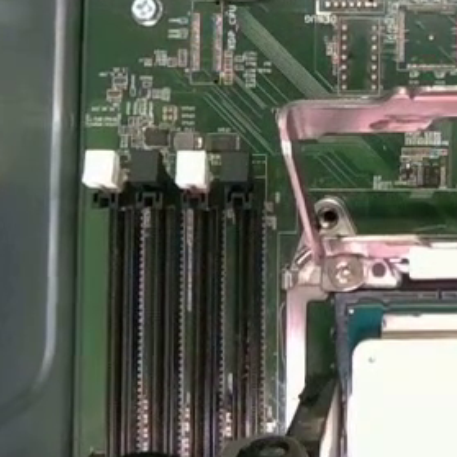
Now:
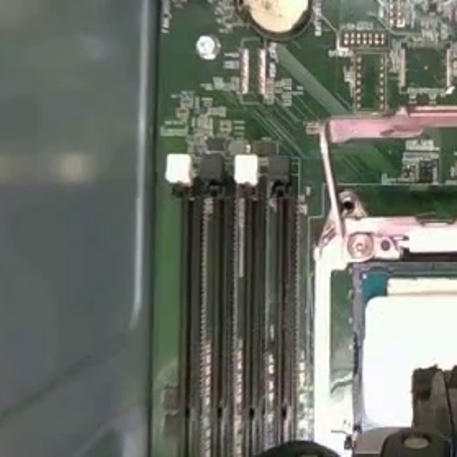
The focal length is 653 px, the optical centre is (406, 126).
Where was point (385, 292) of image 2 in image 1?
[379, 331]
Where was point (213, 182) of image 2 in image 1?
[148, 187]
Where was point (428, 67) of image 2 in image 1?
[434, 37]
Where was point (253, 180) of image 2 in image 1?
[200, 184]
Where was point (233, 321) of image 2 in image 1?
[179, 368]
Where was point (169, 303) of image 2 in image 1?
[95, 345]
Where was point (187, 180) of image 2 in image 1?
[112, 185]
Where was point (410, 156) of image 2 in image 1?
[410, 152]
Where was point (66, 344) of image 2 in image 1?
out of view
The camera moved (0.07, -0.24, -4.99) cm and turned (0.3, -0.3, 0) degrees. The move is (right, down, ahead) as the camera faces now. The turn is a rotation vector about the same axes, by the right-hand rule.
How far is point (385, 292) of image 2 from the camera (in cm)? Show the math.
Same point in image 1: (379, 331)
Lens distortion: small
With the camera's turn undone = (379, 331) rotated by (-0.3, 0.3, 0) degrees = (382, 335)
Disparity in y = 335 - 292 = 43 px
Pixels from centre = 335 - 126 = 209 px
Depth = (focal length * move down - pixels from centre * move ahead) / disparity = (653 * (-0.24) - 209 * (-4.99)) / 43 = (-156.72 - (-1042.91)) / 43 = 886.19 / 43 = 20.6 cm
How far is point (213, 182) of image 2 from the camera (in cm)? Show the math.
Same point in image 1: (148, 187)
Lens distortion: small
With the camera's turn undone = (148, 187) rotated by (-0.3, 0.3, 0) degrees = (152, 190)
Disparity in x = 152 - 213 = -61 px
Pixels from centre = 152 - 406 = -254 px
Depth = (focal length * move right - pixels from centre * move ahead) / disparity = (653 * 0.07 - (-254) * (-4.99)) / (-61) = (45.71 - 1267.46) / (-61) = -1221.75 / (-61) = 20.0 cm
